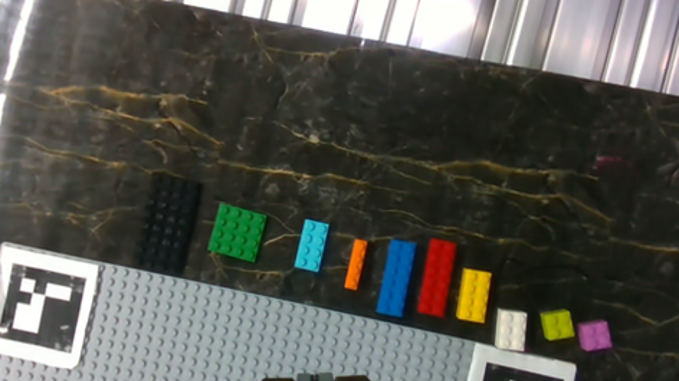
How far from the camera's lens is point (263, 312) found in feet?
1.376

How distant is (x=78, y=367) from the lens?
16.59 inches

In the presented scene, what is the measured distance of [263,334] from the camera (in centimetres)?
42.1

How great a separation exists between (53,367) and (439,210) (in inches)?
10.72

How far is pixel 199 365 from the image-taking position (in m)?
0.421

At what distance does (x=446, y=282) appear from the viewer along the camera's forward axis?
1.354 ft

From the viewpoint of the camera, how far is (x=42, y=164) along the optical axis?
428 millimetres

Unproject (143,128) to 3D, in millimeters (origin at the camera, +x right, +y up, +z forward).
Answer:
(-130, 41, 428)

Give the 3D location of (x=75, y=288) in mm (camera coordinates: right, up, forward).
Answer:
(-173, -64, 423)

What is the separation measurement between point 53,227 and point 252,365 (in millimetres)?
159

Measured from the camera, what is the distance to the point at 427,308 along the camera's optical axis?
1.351 ft

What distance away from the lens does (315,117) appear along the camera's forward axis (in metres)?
0.427

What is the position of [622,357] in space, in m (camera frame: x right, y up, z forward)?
(0.180, -0.106, 0.417)

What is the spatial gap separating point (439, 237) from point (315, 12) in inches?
6.66

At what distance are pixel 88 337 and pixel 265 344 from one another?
0.382 ft

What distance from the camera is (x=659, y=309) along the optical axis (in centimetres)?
41.8

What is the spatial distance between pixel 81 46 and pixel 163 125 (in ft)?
0.249

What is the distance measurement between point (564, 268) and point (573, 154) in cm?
7.3
